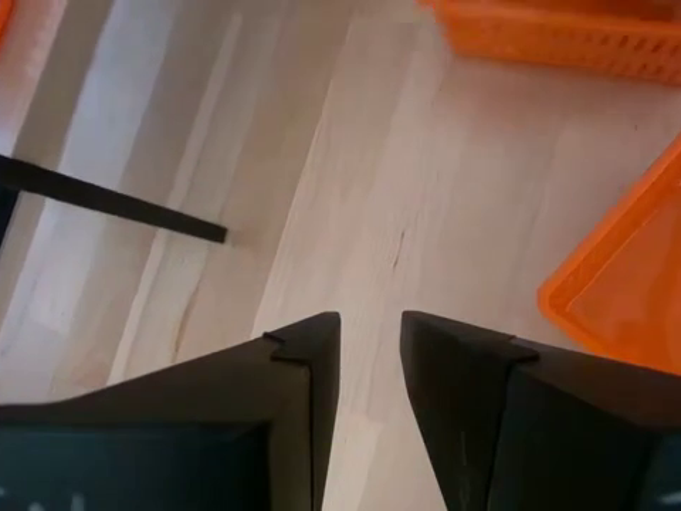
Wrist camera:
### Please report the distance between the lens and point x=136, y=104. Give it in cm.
The camera is 34.5 centimetres from point x=136, y=104.

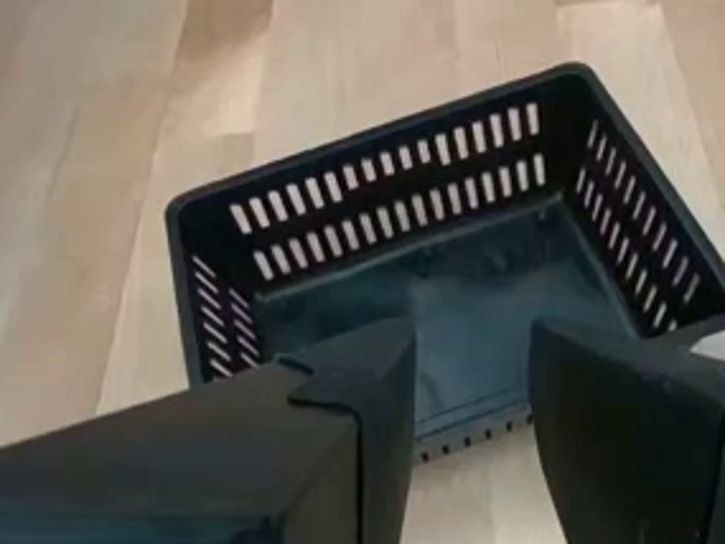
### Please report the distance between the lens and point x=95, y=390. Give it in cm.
The camera is 31.4 centimetres from point x=95, y=390.

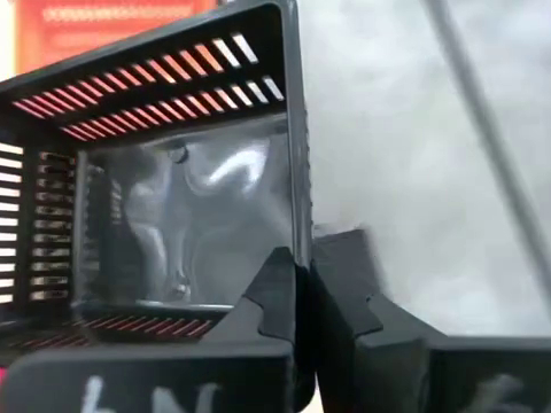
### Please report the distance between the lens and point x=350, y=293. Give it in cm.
The camera is 7.6 centimetres from point x=350, y=293.

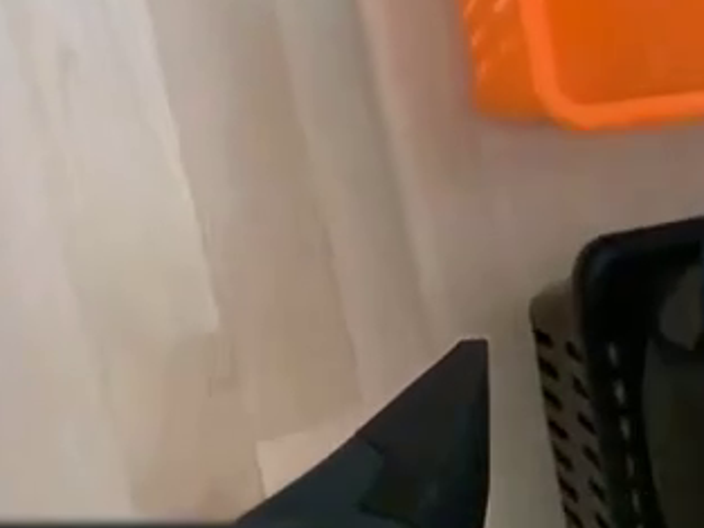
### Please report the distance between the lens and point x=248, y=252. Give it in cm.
The camera is 31.0 centimetres from point x=248, y=252.

